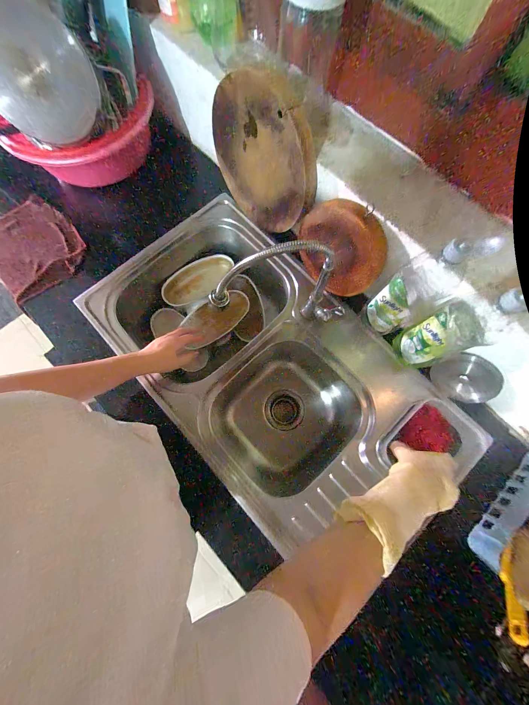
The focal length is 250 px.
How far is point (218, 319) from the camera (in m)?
0.672
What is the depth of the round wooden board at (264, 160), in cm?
52.0
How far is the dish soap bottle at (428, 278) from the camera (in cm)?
45.2
